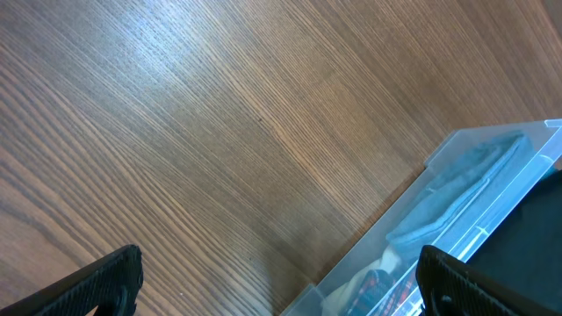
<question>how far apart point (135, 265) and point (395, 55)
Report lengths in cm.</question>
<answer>~34.2 centimetres</answer>
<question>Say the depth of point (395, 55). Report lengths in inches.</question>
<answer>~13.2 inches</answer>
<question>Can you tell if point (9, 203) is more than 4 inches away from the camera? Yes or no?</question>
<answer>Yes</answer>
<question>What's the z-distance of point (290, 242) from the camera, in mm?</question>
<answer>~330 millimetres</answer>
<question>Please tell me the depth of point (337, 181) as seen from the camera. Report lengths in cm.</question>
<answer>~33.5 centimetres</answer>
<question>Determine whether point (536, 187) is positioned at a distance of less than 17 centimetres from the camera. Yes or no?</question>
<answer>No</answer>
